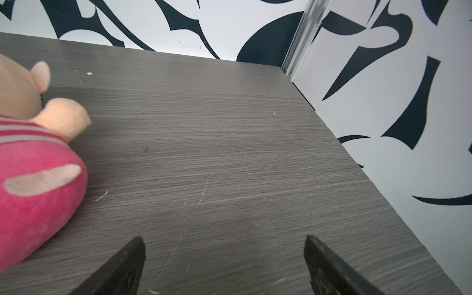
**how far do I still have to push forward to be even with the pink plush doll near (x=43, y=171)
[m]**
About 0.021 meters.

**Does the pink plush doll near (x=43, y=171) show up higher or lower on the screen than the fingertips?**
Higher.

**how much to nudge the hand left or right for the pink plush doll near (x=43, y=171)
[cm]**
10.6 centimeters left.

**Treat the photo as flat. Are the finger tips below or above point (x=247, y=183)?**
Below.

